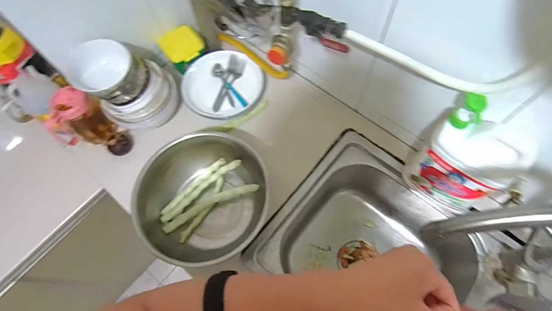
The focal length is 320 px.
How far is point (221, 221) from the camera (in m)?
0.622
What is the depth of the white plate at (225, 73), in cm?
82.4
